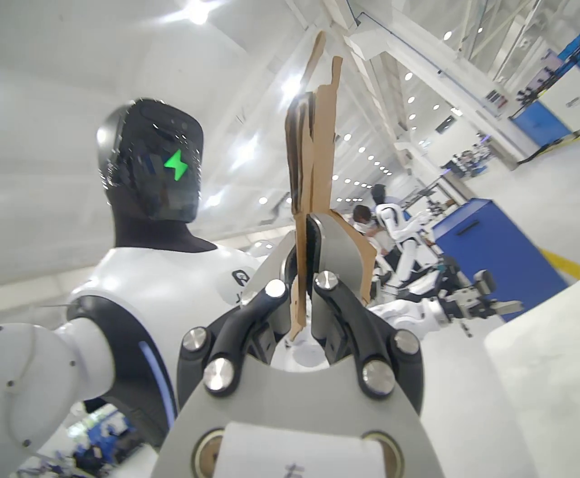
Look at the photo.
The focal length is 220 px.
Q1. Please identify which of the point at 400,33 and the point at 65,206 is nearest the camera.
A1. the point at 65,206

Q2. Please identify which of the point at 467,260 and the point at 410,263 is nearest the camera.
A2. the point at 467,260

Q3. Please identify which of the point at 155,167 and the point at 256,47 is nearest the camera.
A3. the point at 155,167

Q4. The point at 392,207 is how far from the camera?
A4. 2.36 m

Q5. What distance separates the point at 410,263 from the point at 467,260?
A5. 1.14 m

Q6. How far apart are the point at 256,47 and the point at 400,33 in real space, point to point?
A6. 3.54 m

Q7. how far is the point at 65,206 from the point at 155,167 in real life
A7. 5.00 m

